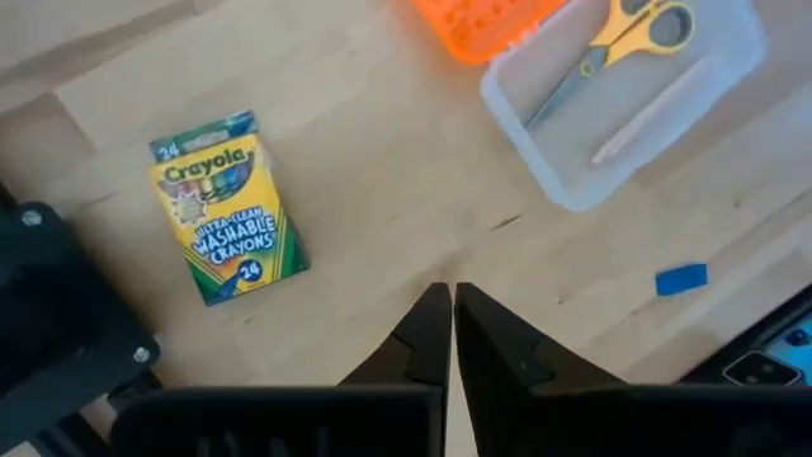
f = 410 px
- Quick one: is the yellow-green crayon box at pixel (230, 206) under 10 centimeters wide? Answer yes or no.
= yes
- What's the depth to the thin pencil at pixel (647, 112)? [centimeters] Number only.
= 34.0
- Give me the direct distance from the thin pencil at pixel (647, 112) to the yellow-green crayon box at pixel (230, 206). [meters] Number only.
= 0.332
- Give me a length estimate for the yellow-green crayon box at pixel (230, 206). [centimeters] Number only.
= 11.7
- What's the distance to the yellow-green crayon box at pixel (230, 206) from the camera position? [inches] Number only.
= 10.1
